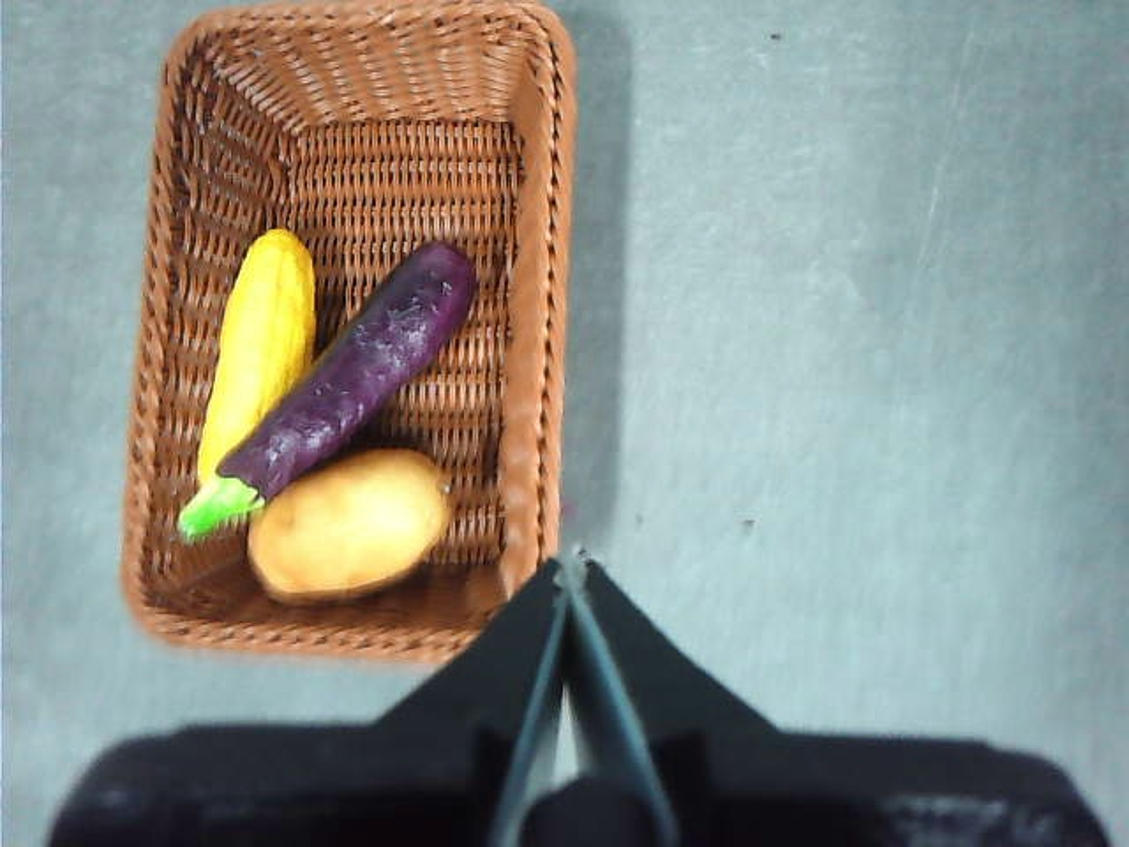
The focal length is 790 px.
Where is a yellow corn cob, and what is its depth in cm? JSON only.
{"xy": [258, 346], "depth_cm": 35.8}
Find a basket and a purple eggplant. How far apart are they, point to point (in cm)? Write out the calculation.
Basket: pixel (531, 353), depth: about 34.2 cm
Purple eggplant: pixel (355, 374), depth: about 34.4 cm
Difference in the image plane: about 7.7 cm
Depth difference = 34.4 - 34.2 = 0.2 cm
Straight-line distance = sqrt(difference in the image plane^2 + depth difference^2) = sqrt(7.7^2 + 0.2^2) = 7.7 cm
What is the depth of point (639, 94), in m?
0.410
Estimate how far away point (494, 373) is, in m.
0.400
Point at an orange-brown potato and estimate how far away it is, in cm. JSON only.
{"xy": [348, 523], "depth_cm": 32.8}
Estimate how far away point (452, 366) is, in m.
0.399
